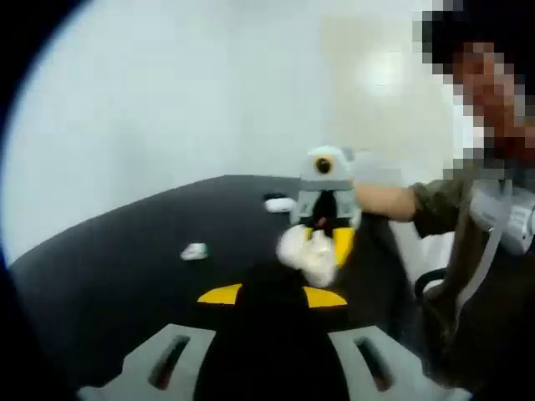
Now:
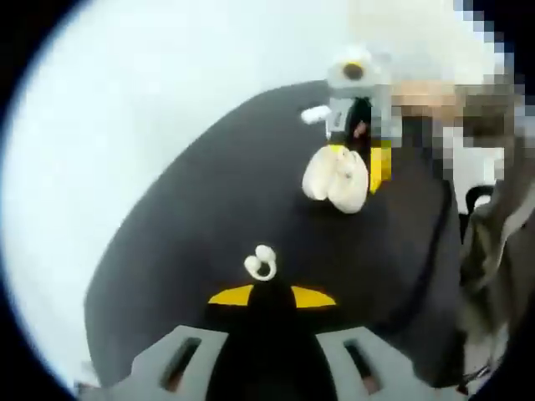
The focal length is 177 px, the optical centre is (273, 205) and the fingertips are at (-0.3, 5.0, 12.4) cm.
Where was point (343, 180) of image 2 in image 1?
[316, 256]
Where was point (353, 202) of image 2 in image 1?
[319, 277]
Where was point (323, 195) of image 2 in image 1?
[297, 266]
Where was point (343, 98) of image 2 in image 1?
[311, 191]
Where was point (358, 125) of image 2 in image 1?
[321, 218]
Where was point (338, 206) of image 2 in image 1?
[308, 279]
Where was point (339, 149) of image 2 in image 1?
[310, 231]
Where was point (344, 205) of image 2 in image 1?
[314, 279]
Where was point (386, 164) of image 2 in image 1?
[348, 250]
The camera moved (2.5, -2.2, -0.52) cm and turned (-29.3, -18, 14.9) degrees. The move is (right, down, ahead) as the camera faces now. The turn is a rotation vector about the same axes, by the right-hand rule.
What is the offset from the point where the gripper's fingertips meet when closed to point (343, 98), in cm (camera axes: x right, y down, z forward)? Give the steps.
In image 1: (311, 191)
Lens distortion: too large to triangulate
Estimated depth ≈ 18.6 cm
Right of the camera ≈ 9.2 cm
Down from the camera ≈ -13.9 cm
From the fingertips = (right, down, depth) - fingertips = (9.2, -13.9, 18.6) - (-0.3, 5.0, 12.4) = (9.5, -18.9, 6.2) cm
Between the fingers? no
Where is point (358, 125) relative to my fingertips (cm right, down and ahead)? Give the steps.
In image 1: (321, 218)
Lens distortion: too large to triangulate
Estimated depth ≈ 20.2 cm
Right of the camera ≈ 11.5 cm
Down from the camera ≈ -10.8 cm
From the fingertips = (right, down, depth) - fingertips = (11.5, -10.8, 20.2) - (-0.3, 5.0, 12.4) = (11.8, -15.8, 7.8) cm
Between the fingers? no
